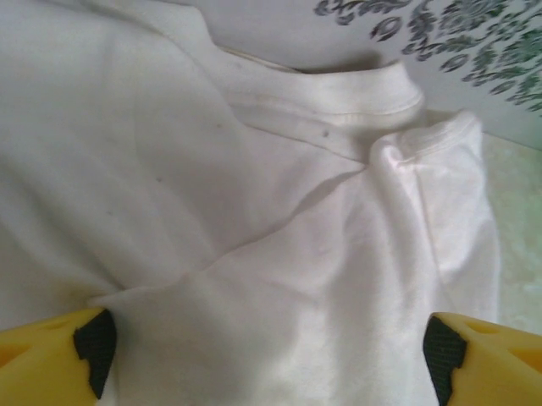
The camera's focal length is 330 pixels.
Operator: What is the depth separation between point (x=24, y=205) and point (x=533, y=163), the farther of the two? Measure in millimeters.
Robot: Around 222mm
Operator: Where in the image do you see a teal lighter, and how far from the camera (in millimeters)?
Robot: Not in view
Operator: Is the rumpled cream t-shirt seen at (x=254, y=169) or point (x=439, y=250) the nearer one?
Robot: The rumpled cream t-shirt seen at (x=254, y=169)
